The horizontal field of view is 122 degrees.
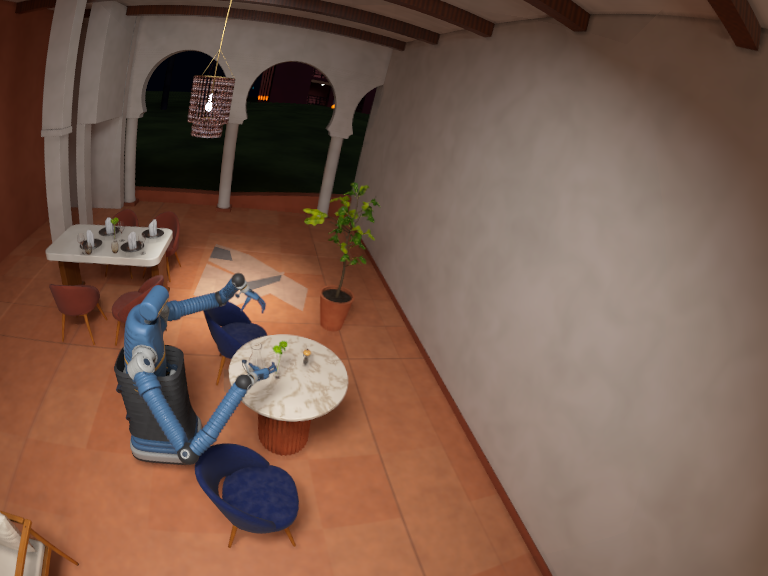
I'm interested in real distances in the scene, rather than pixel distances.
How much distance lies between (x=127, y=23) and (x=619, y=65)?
659.4cm

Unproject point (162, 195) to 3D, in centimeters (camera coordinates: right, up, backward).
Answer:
(-441.7, 184.5, -609.0)

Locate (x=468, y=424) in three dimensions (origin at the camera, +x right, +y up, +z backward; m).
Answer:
(0.788, -1.273, -3.136)

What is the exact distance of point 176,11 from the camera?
372.9 cm

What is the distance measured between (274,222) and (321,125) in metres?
13.915

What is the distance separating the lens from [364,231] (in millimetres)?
6414

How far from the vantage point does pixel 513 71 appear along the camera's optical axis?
2.701m

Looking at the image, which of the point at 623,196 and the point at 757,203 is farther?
the point at 623,196

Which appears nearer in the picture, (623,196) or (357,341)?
(623,196)

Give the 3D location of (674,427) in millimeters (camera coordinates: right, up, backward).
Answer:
(1522, -731, -1356)

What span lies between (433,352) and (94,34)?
6.452m

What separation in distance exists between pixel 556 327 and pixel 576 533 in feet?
4.819

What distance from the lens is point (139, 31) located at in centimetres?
409.8

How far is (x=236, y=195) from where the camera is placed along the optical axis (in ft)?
21.749

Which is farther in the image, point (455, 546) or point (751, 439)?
point (455, 546)

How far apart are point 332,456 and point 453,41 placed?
4.674 metres

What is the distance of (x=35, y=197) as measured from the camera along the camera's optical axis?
387.6 cm

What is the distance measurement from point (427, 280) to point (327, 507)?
2.661 meters

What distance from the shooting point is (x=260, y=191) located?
7412 millimetres

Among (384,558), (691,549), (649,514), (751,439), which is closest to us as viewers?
(751,439)

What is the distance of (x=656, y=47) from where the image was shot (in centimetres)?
138.8

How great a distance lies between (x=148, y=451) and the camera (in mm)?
1978

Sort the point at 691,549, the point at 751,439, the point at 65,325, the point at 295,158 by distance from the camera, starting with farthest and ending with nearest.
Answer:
1. the point at 295,158
2. the point at 65,325
3. the point at 691,549
4. the point at 751,439
